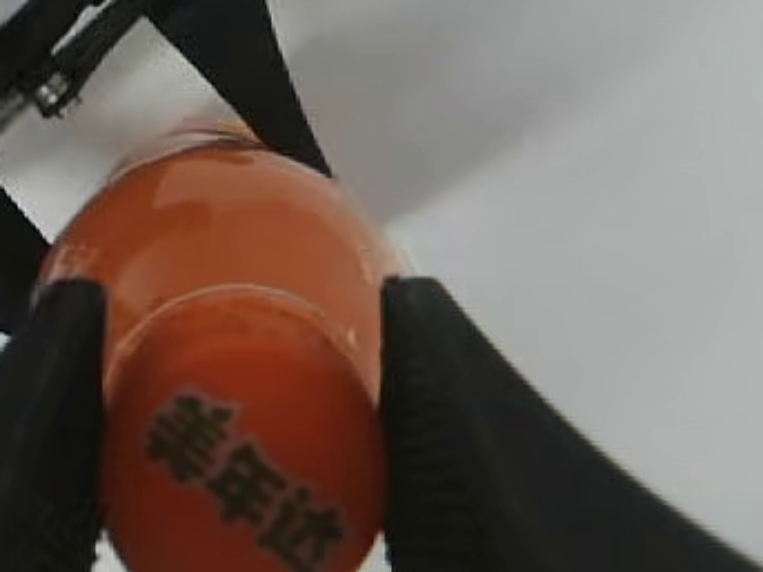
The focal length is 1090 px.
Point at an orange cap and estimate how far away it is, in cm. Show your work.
Pixel: (245, 466)
Endpoints: (105, 457), (383, 457)
Size in the image = 383 − 105 = 278 px
True size ≈ 2.7 cm
Depth = focal length × true size ÷ size in the image = 1090 × 2.7 ÷ 278 = 10.6 cm
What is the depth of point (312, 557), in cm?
10.6
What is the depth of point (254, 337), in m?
0.106
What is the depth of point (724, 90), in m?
0.338
